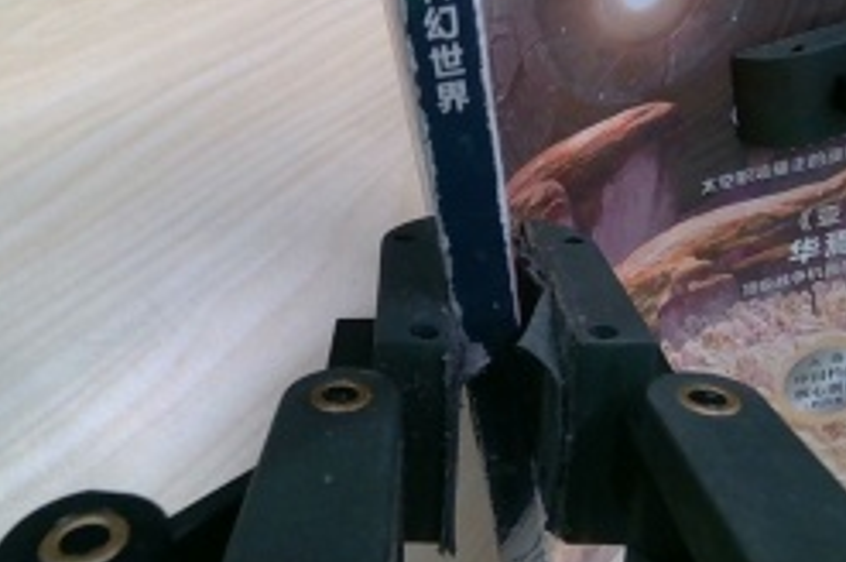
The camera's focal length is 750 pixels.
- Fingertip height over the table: 5.3 inches
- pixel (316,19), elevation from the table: 0.0 inches
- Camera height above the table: 8.8 inches
